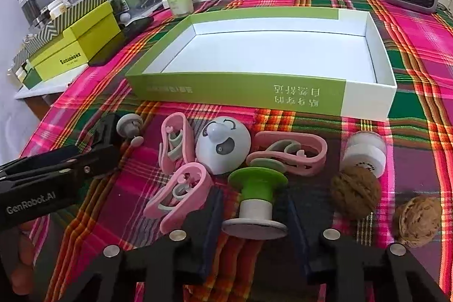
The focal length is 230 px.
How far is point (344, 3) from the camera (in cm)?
32.0
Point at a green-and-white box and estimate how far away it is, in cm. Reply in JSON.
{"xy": [312, 59], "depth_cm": 21.4}
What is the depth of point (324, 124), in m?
0.160
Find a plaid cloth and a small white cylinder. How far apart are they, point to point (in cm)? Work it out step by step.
Plaid cloth: at (246, 298), depth ≈ 9.6 cm
Small white cylinder: at (258, 209), depth ≈ 10.3 cm
Offset in the image plane ≈ 5.1 cm
Depth offset = 10.3 − 9.6 = 0.7 cm
Straight-line distance = √(offset in the image plane² + depth offset²) = √(5.1² + 0.7²) = 5.1 cm
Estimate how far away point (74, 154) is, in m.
0.177
